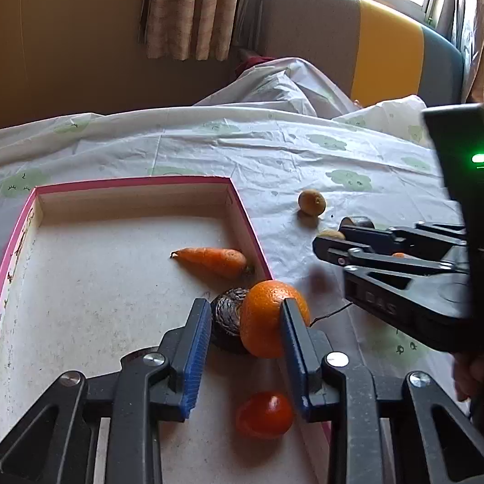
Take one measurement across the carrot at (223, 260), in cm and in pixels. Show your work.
True size ≈ 4.7 cm
Opposite edges: (188, 247), (245, 269)
Apparent size = √((245 − 188)² + (269 − 247)²) = 61 px
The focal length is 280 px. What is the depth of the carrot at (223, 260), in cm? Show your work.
Distance = focal length × true size ÷ apparent size = 280 × 4.7 ÷ 61 = 21.6 cm
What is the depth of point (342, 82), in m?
0.940
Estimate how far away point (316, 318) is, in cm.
19.7
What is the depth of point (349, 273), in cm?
13.9
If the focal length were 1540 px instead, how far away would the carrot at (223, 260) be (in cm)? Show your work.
Distance = focal length × true size ÷ apparent size = 1540 × 4.7 ÷ 61 = 118.7 cm
